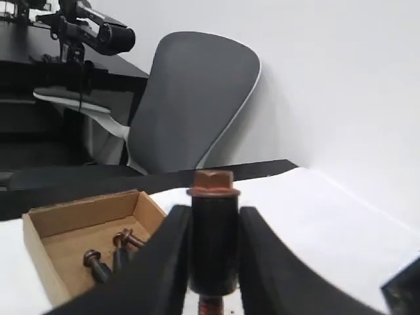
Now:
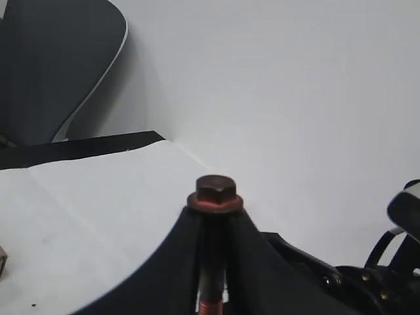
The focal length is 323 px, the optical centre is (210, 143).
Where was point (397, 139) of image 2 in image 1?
out of view
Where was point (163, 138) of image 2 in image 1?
[297, 166]
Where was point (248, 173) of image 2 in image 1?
[402, 201]
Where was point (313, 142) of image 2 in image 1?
out of view
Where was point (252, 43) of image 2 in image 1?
[399, 62]
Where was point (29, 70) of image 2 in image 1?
[173, 111]
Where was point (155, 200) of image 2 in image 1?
[307, 222]
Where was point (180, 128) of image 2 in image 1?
[315, 156]
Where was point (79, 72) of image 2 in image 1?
[218, 108]
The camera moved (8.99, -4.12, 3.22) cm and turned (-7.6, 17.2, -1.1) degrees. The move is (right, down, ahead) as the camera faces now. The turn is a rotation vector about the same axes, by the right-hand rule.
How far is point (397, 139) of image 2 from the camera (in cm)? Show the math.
Match in image 1: out of view, so can't triangulate
Estimated depth ≈ 58.4 cm
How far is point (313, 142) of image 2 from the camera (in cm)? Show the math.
Match in image 1: out of view, so can't triangulate
Estimated depth ≈ 66.5 cm
